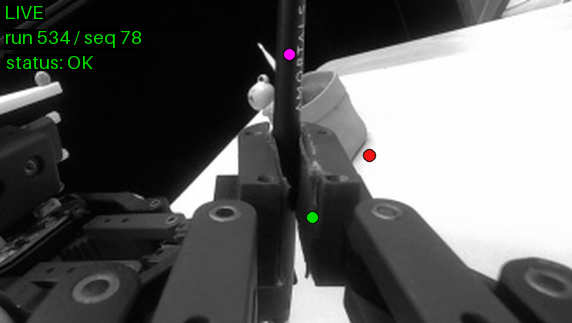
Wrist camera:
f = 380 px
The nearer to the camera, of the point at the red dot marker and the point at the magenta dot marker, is the point at the magenta dot marker.
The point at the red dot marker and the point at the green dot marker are 11 in apart.
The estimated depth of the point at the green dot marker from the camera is 3 in.
